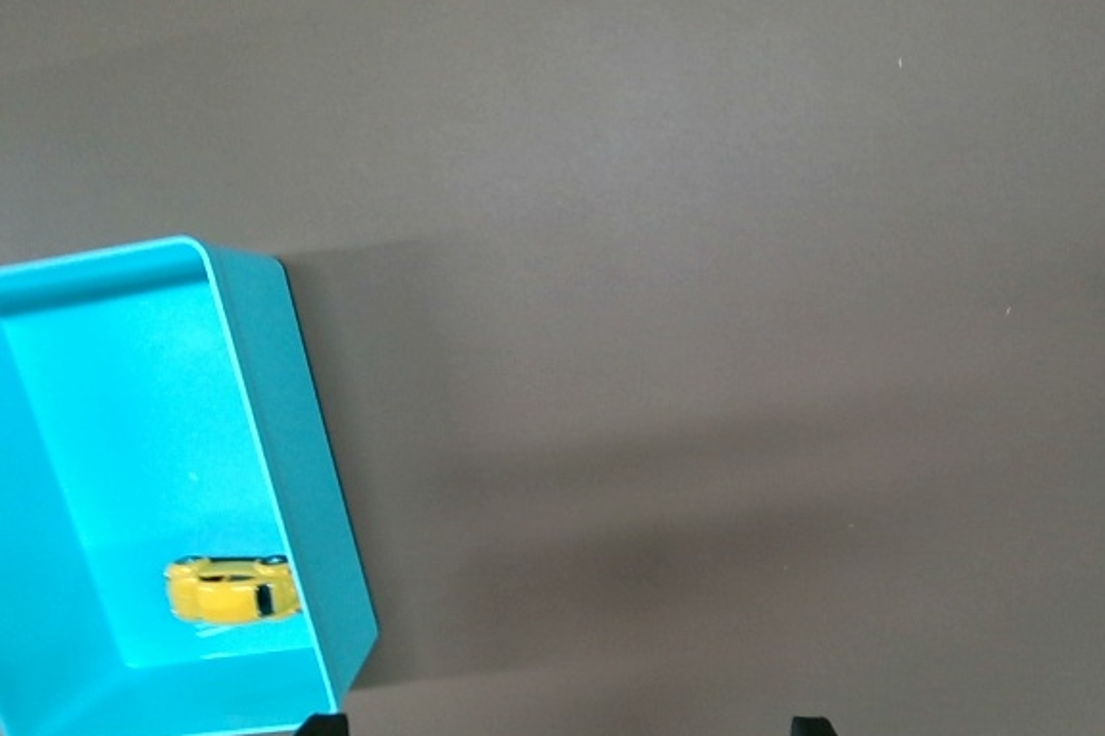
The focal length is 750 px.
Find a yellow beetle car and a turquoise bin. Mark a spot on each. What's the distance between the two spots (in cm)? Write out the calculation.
Yellow beetle car: at (212, 588), depth: about 53.7 cm
Turquoise bin: at (164, 439), depth: about 55.3 cm
Gap across the image: about 11.8 cm
Depth gap = 55.3 - 53.7 = 1.6 cm
Straight-line distance = sqrt(gap across the image^2 + depth gap^2) = sqrt(11.8^2 + 1.6^2) = 11.9 cm
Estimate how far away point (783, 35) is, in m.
0.463
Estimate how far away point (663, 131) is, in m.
0.481
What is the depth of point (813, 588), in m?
0.558
